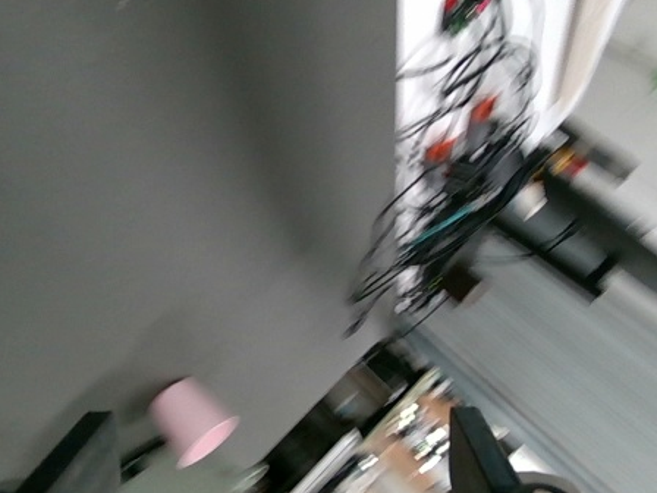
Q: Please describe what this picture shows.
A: The picture shows a blurry, tilted view of a plain grey surface with a pink, cup-shaped object near the bottom, a tangle of cables at the upper right, assorted clutter below, and dark gripper fingers at the lower edge.
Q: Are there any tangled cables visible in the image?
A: Yes, a tangle of mostly dark cables is visible.
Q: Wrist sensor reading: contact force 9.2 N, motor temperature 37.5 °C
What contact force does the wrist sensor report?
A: 9.2 N
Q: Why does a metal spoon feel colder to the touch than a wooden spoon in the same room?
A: Metal conducts heat away from the skin more quickly than wood does.
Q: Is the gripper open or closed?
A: The gripper appears to be open, as its two dark fingers are apart at the bottom of the image.
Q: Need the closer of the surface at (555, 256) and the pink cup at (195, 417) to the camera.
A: the pink cup at (195, 417)
